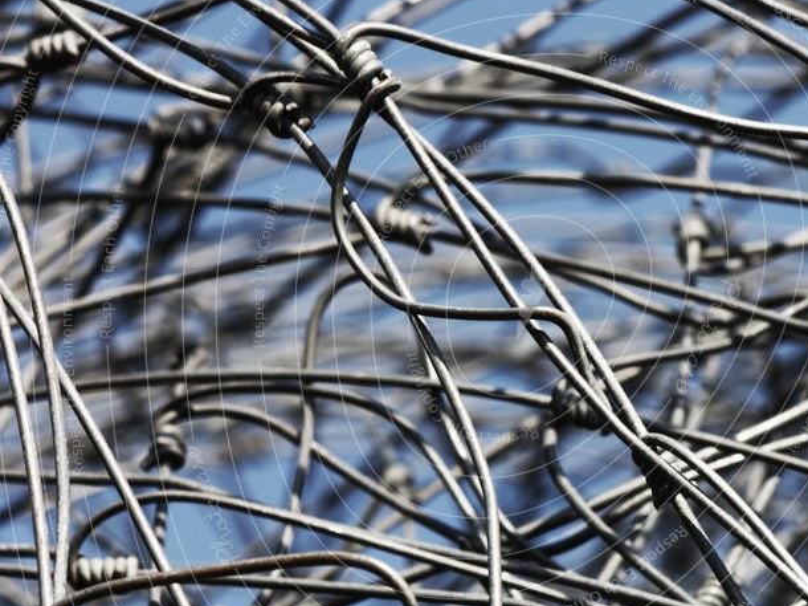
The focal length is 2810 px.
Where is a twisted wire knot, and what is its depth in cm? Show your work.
Position in the image: (273, 109)
Opposite edges: (241, 90), (309, 129)
Size in pixels = sqrt((309 - 241)^2 + (129 - 90)^2) = 78 px
Physical size: about 1.5 cm
Distance = focal length * physical size / size in pixels = 2810 * 1.5 / 78 = 54.0 cm
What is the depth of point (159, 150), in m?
0.71
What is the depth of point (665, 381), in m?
0.70
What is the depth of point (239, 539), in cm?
69.0
